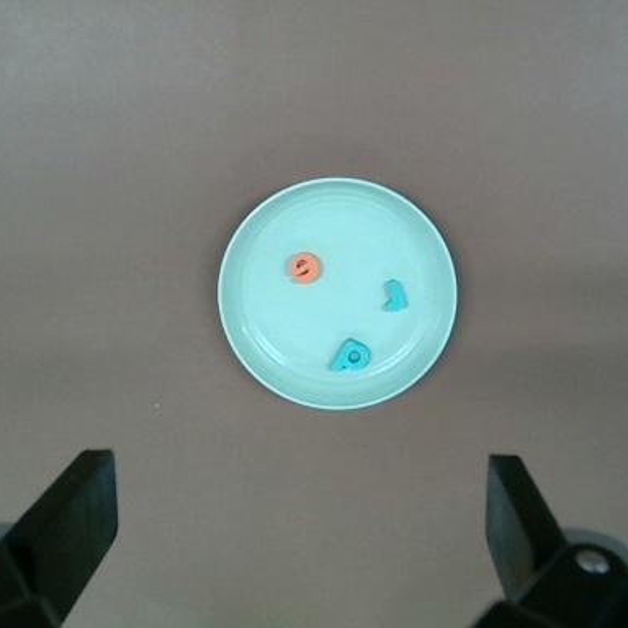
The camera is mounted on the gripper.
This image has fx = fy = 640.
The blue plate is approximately 7.8 inches in width.
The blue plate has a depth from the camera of 21.7 inches.
